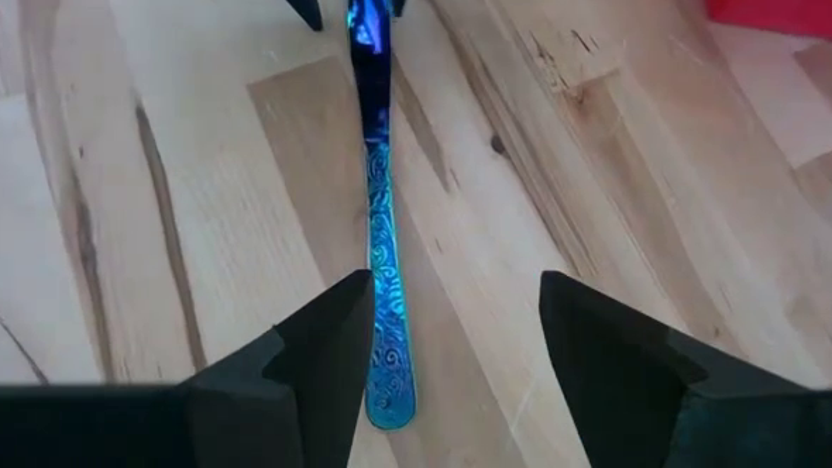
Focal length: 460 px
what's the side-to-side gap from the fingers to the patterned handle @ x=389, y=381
left: 2.1 centimetres
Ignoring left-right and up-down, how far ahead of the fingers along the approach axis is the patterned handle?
4.0 centimetres
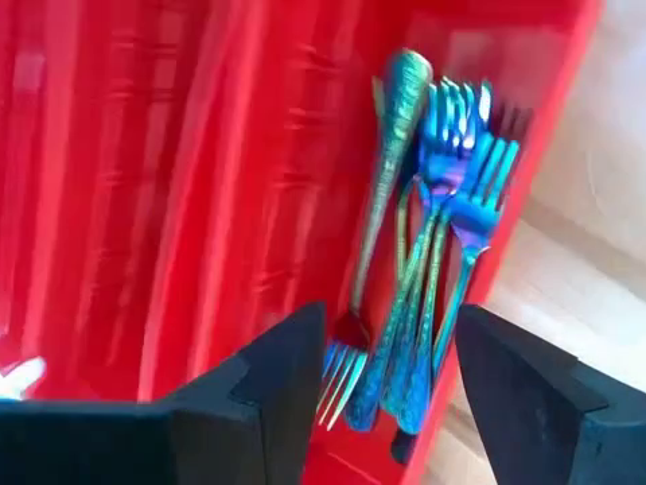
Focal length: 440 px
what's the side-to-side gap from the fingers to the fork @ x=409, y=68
right: 1.4 centimetres
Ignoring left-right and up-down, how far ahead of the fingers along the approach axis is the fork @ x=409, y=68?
10.9 centimetres
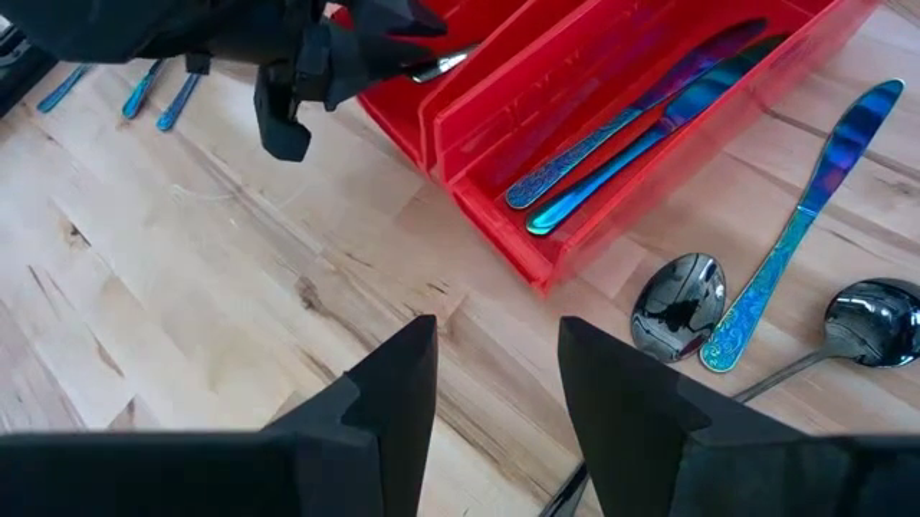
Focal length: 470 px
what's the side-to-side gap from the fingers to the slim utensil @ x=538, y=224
right: 4.3 centimetres
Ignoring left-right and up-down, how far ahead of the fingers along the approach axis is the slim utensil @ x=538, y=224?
21.1 centimetres
